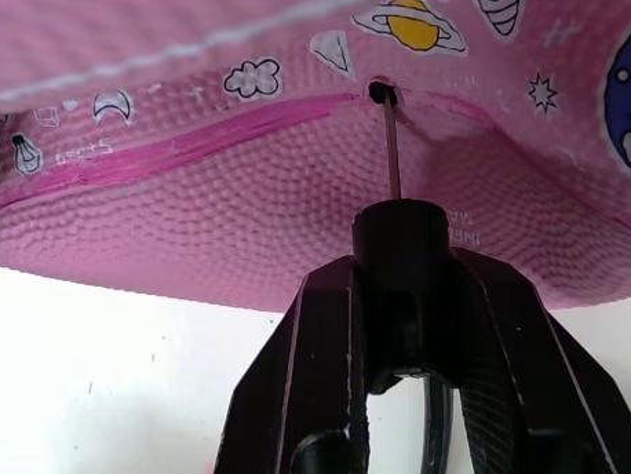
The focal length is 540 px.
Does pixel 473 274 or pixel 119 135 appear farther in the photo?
pixel 119 135

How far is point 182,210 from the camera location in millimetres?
114

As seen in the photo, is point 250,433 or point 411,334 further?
point 411,334

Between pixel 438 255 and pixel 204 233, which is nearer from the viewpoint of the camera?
pixel 438 255

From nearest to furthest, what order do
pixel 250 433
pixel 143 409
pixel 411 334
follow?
pixel 250 433 → pixel 411 334 → pixel 143 409

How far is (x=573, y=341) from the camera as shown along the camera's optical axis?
6.5cm

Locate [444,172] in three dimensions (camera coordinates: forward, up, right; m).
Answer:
(0.108, 0.013, 0.026)

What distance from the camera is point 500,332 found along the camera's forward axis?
0.218 ft

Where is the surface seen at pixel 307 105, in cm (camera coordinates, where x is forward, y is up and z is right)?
(11.2, 2.7, -0.1)

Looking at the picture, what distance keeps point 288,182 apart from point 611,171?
6.2 cm

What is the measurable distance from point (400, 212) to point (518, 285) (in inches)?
0.97

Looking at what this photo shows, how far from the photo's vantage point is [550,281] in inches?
4.04

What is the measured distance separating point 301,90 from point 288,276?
40 millimetres

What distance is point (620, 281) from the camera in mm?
92

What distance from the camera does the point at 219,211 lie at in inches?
4.51

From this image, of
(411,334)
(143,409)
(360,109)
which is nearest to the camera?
(411,334)

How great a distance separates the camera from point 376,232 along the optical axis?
91 millimetres

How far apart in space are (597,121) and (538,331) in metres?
0.029

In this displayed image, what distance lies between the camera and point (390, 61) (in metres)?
0.101

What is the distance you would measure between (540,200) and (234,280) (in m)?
0.066

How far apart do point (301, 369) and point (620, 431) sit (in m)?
0.037

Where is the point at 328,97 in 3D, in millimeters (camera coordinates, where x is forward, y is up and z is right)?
(110, 28, 3)

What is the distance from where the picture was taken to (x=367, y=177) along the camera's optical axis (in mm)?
113
